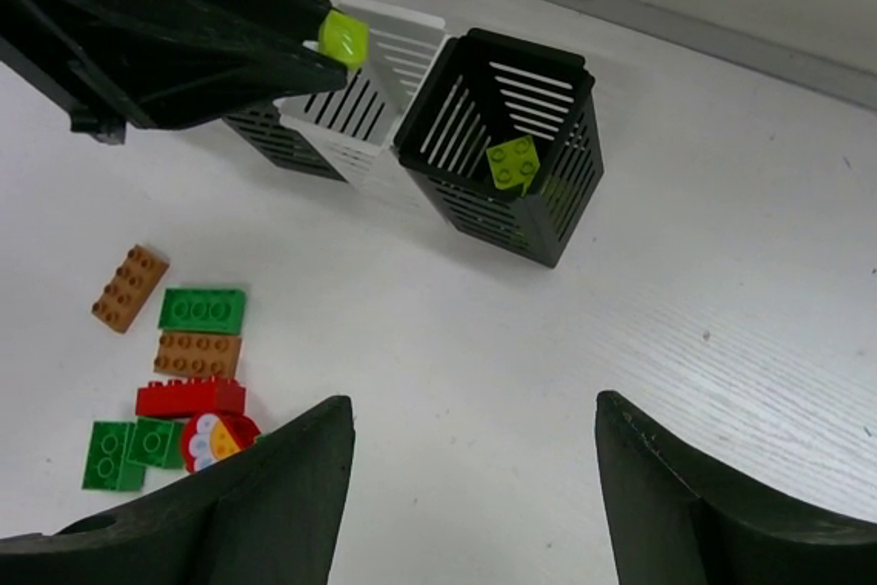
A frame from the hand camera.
Please state how far the green studded plastic brick at pixel (200, 311) has to travel left/right, up/down and forward/back, in directions relative to the camera, to get to the green lego brick at pixel (108, 468). Use mm.
Answer: left 55 / down 110 / back 21
Seen from the wrist camera, is moving the green lego brick at pixel (108, 468) toward the white bin at pixel (357, 106) a move to the right or to the left?
Answer: right
From what you can see, is the green studded plastic brick at pixel (200, 311) narrow enough to fit between fingers opened to 74mm?
Answer: yes
In image coordinates, is the white bin at pixel (357, 106) located right or left of the red plastic brick at pixel (176, 399)?
Answer: right
Toward the red plastic brick at pixel (176, 399) in the image: is the white bin at pixel (357, 106) moved up or down?
Answer: down
